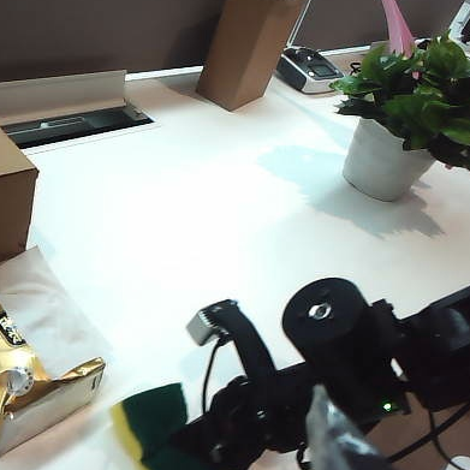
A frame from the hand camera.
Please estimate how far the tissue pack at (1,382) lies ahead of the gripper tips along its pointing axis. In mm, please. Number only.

242

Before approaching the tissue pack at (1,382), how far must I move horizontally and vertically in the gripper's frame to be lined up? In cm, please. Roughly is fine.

13 to the left, then 26 down

